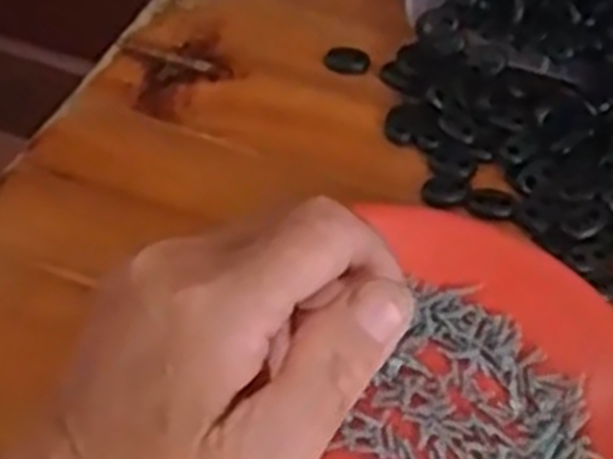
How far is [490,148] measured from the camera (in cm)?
48.0

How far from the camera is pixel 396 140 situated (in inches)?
19.37

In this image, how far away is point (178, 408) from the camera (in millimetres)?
262

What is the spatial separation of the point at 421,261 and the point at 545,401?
0.247 feet

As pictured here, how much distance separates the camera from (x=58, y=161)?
0.474 meters

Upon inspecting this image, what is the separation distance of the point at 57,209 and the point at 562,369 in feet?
0.725

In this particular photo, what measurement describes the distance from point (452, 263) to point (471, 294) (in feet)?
0.059

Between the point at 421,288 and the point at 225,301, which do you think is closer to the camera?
the point at 225,301

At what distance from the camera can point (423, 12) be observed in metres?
0.506

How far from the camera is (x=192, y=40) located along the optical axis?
0.533 metres

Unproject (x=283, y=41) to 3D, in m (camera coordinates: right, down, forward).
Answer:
(-0.012, -0.095, 0.533)

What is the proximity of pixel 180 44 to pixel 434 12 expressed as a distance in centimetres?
12.9

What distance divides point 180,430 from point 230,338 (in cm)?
2.5

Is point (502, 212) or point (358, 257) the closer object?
point (358, 257)

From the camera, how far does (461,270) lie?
16.95 inches

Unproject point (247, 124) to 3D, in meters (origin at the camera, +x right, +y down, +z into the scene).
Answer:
(-0.027, -0.049, 0.497)

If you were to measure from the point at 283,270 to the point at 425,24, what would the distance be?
0.893ft

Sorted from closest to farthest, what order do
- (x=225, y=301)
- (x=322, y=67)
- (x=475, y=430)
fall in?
(x=225, y=301) → (x=475, y=430) → (x=322, y=67)

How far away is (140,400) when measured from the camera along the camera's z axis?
26.6cm

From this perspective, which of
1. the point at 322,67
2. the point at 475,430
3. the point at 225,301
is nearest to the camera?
the point at 225,301

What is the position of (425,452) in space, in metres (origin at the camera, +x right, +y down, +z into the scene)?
(0.043, 0.080, 0.383)

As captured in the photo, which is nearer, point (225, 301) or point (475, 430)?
point (225, 301)

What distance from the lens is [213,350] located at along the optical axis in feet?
0.860
